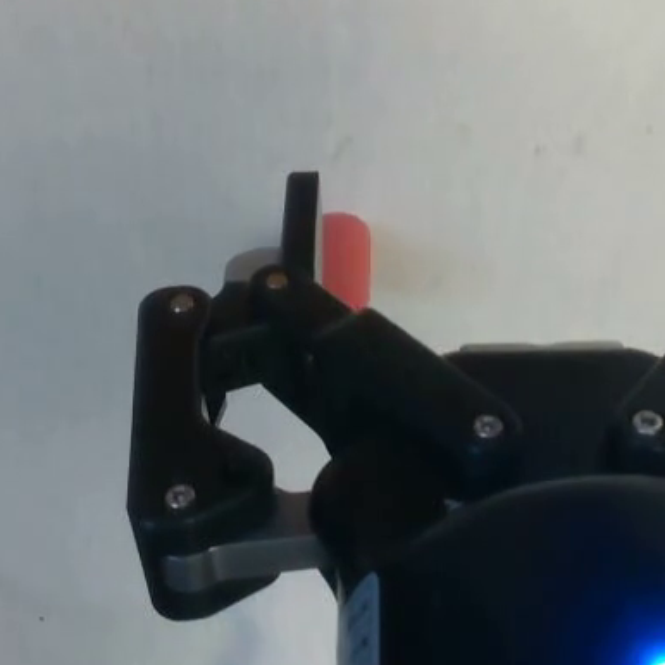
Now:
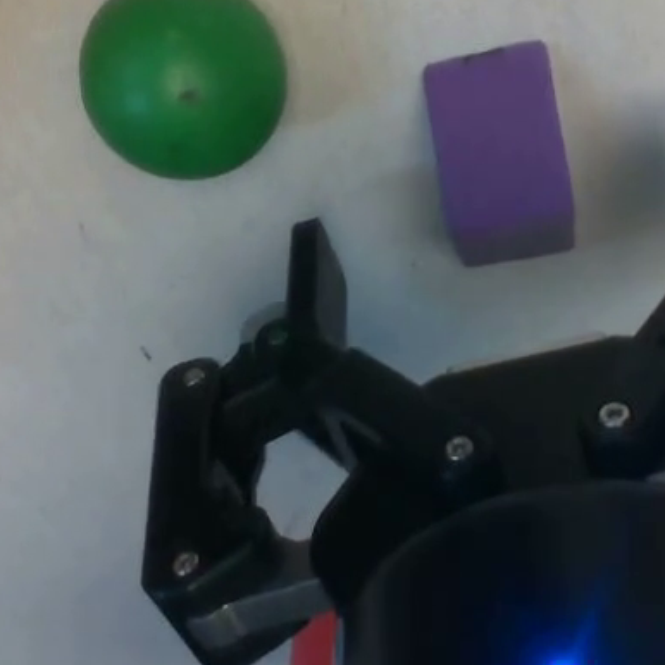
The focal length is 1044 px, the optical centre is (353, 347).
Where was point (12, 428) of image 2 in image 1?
out of view
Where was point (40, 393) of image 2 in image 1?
out of view
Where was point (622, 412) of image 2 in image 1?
moved
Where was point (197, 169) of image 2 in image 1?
out of view
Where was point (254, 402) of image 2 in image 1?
moved
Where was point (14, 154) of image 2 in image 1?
out of view
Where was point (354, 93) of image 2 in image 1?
out of view
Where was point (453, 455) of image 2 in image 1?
moved
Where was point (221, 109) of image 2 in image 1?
out of view
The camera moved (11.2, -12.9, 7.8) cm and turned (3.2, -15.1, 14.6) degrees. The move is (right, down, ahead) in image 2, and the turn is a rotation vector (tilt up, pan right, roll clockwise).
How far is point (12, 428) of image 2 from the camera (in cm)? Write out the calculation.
In image 1: out of view, so can't triangulate
Depth by eye ≈ 32.9 cm
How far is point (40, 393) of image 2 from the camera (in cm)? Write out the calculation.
In image 1: out of view, so can't triangulate
Depth by eye ≈ 31.9 cm
